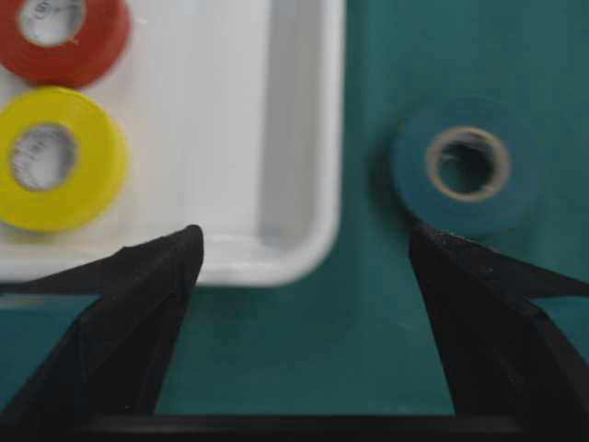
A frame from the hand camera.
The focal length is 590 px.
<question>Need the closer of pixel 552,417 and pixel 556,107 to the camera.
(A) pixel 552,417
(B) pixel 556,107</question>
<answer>A</answer>
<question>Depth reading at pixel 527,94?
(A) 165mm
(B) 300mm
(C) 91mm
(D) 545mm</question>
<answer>B</answer>
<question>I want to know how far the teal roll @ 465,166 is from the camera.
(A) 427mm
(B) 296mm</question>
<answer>B</answer>
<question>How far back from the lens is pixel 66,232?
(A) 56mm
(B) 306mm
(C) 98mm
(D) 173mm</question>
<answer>B</answer>
